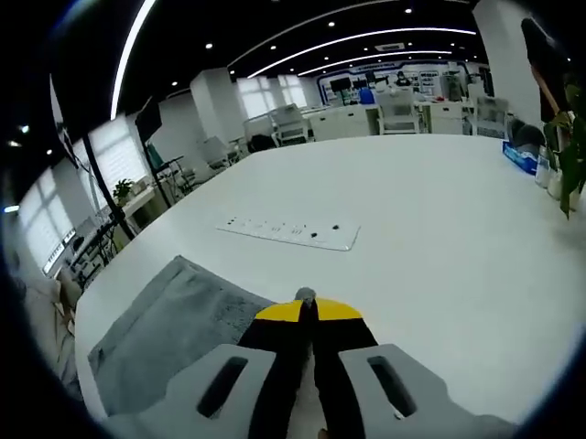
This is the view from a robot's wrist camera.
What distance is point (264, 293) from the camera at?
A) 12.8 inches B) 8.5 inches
B) 8.5 inches
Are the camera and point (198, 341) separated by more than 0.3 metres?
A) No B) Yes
A) No
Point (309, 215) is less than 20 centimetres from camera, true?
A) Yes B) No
B) No
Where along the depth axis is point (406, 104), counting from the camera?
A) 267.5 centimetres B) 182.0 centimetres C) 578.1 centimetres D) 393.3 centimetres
B) 182.0 centimetres
